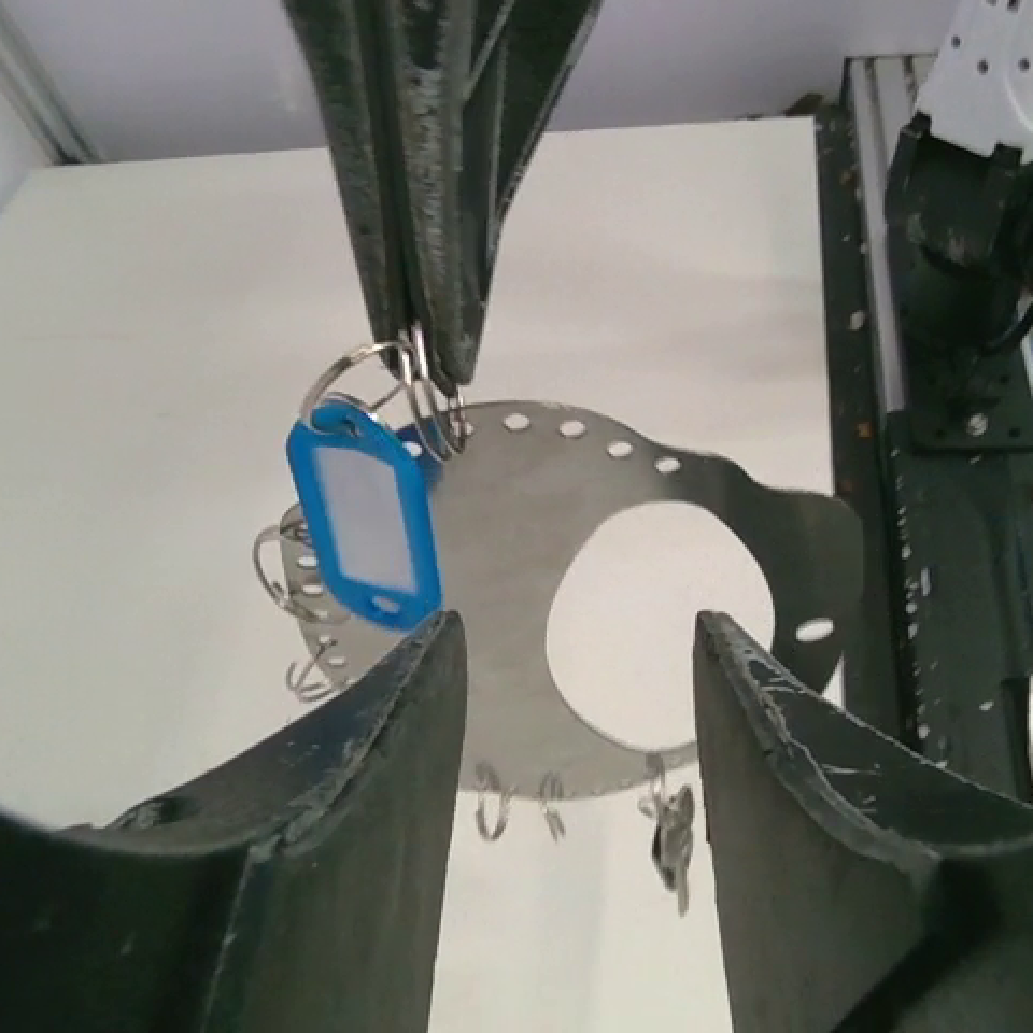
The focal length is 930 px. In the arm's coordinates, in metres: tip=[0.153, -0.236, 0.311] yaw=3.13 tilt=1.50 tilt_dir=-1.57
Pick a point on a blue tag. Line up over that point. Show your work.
Blue tag: pixel (358, 474)
Spot straight below the gripper: (696, 965)
Error right in the picture ≈ -0.028 m
Error up in the picture ≈ 0.014 m
Picture right, in the arm's axes = (cos(yaw), sin(yaw)) = (cos(3.13), sin(3.13)) = (-1.000, 0.012)
Picture up, in the arm's axes = (-sin(yaw), cos(yaw)) = (-0.012, -1.000)
Move = error right · picture right + error up · picture up = -0.028 · (-1.000, 0.012) + 0.014 · (-0.012, -1.000) = (0.028, -0.014) m
Goal = tip + move = (0.153, -0.236) + (0.028, -0.014) = (0.181, -0.250) m
Length of the move = √(0.028² + (-0.014)²) = 0.031 m
Lined up to begin with (within 0.02 m)? 0.031 ≥ 0.02, so no
